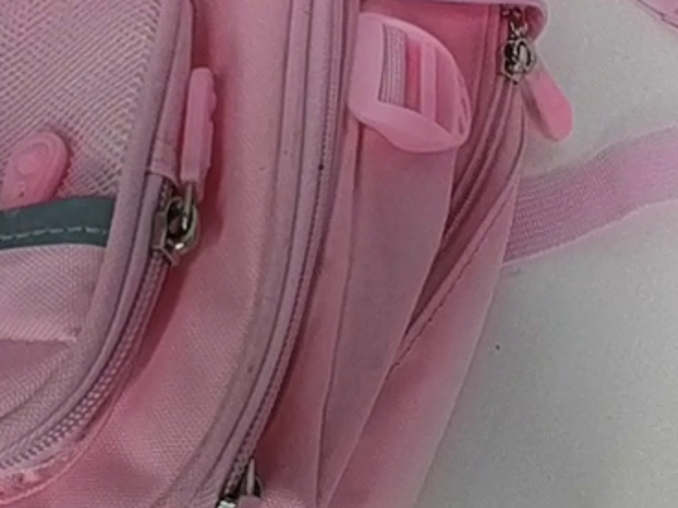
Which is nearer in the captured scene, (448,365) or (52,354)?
(52,354)

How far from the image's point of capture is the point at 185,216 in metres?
0.121

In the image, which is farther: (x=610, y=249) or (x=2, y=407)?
(x=610, y=249)

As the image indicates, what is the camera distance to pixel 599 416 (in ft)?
0.597

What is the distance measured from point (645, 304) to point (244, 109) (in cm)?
14.2

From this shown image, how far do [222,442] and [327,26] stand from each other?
92 mm

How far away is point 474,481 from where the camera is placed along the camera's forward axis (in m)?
0.179

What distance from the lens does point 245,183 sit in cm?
12.7

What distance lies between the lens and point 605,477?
176mm

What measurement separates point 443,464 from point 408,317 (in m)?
0.060

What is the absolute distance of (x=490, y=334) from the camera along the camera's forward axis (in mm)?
193

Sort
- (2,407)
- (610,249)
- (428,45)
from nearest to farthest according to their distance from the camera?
(2,407) < (428,45) < (610,249)

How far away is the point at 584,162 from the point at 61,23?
0.169 meters

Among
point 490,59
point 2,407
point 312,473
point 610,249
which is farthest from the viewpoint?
point 610,249

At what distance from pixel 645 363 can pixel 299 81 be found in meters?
0.139

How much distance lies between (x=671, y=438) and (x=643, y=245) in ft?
0.208

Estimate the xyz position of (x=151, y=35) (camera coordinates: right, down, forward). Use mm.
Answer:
(-40, -48, 129)

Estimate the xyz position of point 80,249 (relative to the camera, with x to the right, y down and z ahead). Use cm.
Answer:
(-4.8, -0.1, 11.2)

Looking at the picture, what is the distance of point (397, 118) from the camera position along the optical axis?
0.144m

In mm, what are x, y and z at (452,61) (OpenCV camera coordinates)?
(29, -48, 153)

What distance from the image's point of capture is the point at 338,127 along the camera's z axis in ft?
0.451

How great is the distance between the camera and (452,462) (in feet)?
0.595

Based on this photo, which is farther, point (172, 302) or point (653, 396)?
point (653, 396)
